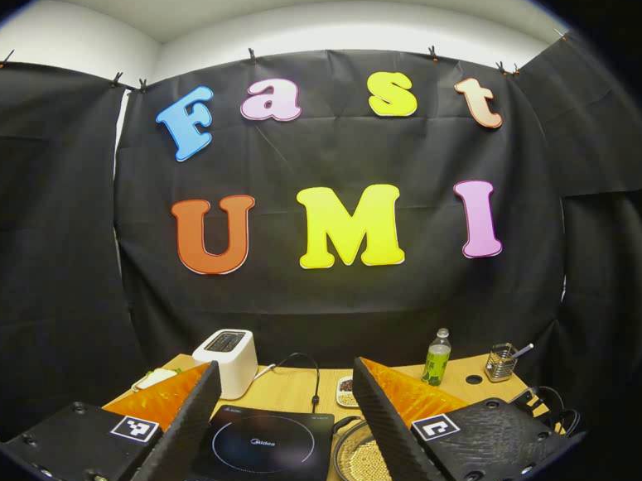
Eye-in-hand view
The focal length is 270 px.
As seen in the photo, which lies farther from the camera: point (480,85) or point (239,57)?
point (239,57)
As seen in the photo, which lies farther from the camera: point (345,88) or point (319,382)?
point (345,88)
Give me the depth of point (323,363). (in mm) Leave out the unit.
807
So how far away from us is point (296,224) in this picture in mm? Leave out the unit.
824
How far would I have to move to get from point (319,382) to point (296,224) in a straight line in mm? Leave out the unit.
547
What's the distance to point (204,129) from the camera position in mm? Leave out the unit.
838
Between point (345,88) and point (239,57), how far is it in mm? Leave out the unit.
566
